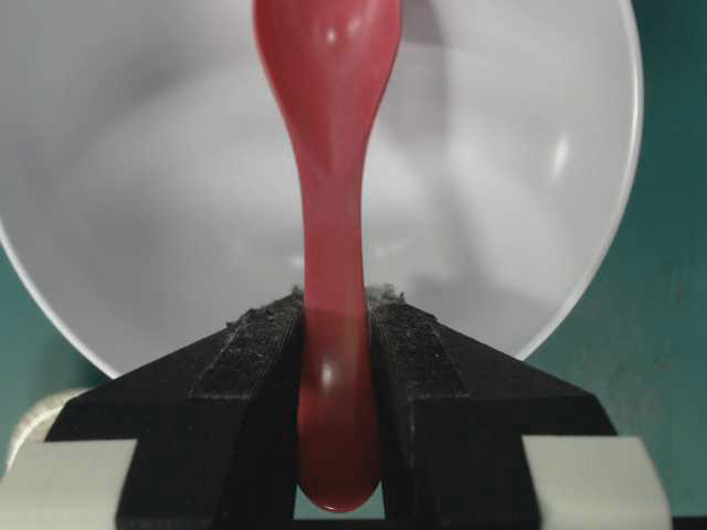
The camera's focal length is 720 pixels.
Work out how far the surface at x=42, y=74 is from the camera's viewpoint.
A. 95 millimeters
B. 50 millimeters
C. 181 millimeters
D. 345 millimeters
C. 181 millimeters
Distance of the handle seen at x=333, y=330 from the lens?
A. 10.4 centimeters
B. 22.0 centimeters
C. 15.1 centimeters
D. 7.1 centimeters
C. 15.1 centimeters
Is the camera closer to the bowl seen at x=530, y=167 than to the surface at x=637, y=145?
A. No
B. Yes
A. No
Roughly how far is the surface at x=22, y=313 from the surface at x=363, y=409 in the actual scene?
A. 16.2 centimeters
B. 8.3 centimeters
A. 16.2 centimeters
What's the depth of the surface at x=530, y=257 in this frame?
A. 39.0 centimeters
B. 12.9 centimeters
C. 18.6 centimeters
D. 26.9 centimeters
C. 18.6 centimeters
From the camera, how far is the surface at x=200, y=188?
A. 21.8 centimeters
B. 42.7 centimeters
A. 21.8 centimeters
